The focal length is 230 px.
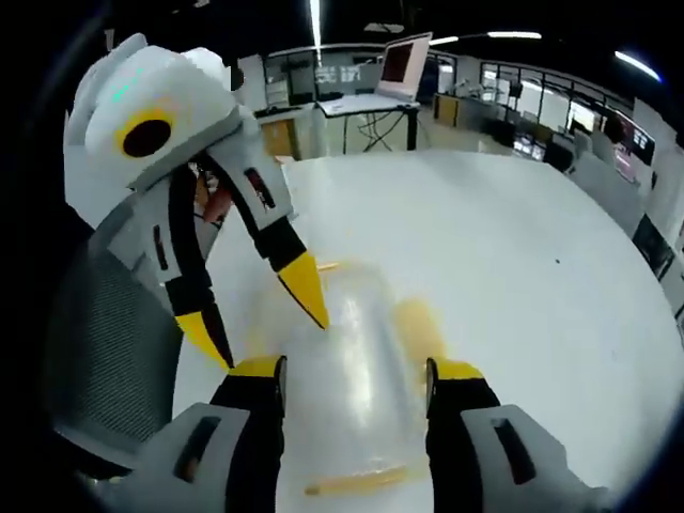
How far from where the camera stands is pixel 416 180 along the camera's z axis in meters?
0.475

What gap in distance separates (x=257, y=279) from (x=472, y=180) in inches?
20.58

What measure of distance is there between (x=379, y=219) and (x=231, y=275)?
0.823 ft

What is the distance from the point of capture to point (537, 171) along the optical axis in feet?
1.887

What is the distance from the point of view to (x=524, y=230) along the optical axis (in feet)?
1.107

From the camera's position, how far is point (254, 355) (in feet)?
0.709

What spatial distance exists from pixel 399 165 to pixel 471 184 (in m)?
0.191

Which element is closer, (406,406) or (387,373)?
(406,406)

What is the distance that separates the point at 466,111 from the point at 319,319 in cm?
500.4

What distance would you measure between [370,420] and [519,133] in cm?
507.3

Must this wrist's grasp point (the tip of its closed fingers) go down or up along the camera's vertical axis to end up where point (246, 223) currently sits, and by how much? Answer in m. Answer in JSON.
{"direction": "up", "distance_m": 0.076}

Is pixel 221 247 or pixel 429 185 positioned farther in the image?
pixel 429 185

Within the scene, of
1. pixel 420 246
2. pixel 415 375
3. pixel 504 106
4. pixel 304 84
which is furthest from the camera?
pixel 304 84

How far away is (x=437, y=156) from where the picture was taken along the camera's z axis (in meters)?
0.594

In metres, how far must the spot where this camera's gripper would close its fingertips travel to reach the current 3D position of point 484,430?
0.089

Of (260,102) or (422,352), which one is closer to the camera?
(422,352)

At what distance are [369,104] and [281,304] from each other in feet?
2.027

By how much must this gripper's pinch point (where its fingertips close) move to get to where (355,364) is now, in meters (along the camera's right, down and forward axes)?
(-0.007, 0.048, 0.079)

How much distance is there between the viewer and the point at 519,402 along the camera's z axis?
0.149 metres

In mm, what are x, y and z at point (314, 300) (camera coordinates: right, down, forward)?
(-20, 23, 125)

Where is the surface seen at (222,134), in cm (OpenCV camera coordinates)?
(-6.4, -6.3, 8.8)

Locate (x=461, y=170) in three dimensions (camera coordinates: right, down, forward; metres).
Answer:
(0.294, -0.239, 0.520)

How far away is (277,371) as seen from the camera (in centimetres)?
9.3

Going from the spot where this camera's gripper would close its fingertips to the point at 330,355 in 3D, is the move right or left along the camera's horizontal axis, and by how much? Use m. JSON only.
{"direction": "left", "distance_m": 0.031}

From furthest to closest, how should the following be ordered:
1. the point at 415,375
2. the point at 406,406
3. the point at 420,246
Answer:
1. the point at 420,246
2. the point at 415,375
3. the point at 406,406

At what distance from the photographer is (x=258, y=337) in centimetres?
23.2

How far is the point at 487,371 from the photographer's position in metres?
0.183
